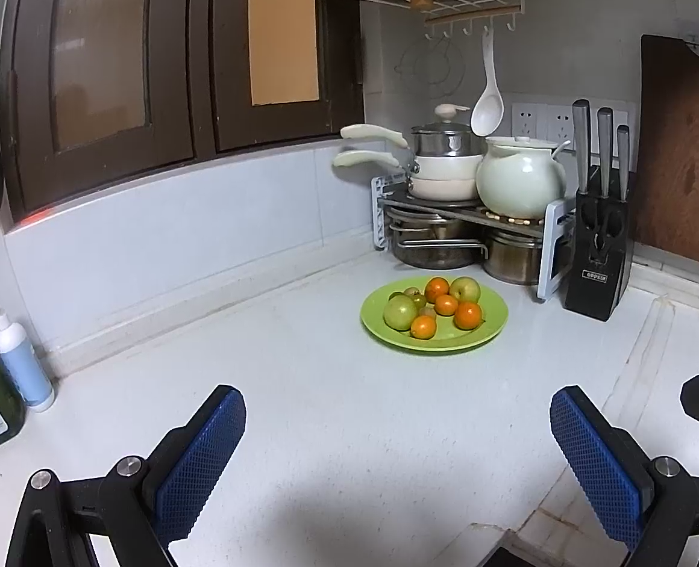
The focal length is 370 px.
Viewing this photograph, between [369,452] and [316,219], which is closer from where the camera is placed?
[369,452]

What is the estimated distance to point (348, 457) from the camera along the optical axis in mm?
338

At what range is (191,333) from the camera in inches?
22.77

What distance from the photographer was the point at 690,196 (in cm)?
41.4

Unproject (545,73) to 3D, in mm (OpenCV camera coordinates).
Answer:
(377, -426, 577)

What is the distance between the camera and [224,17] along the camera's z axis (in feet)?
1.774

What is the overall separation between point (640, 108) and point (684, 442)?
1.827 feet

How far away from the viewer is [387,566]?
0.227 meters

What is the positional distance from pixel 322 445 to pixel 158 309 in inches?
15.32

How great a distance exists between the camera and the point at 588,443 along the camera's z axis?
7.4 centimetres

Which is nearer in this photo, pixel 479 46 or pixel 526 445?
pixel 526 445

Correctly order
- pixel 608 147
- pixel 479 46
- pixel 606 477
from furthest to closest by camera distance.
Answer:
1. pixel 479 46
2. pixel 608 147
3. pixel 606 477

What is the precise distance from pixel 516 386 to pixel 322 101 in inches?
26.48

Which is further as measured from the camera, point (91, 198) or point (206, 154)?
point (206, 154)

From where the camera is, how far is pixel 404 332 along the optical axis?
0.515 metres

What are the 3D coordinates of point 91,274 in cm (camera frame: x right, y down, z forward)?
(-42.2, -1.4, 49.6)

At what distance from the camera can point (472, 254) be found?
0.717 m

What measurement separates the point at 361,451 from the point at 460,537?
0.134 meters

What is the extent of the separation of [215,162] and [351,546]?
0.614m

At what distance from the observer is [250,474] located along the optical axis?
0.326 meters

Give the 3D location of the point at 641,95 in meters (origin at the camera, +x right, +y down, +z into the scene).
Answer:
(0.487, -0.330, 0.426)

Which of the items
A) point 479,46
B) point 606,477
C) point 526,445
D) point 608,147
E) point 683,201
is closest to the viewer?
point 606,477

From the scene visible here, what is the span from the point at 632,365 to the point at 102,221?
804 millimetres
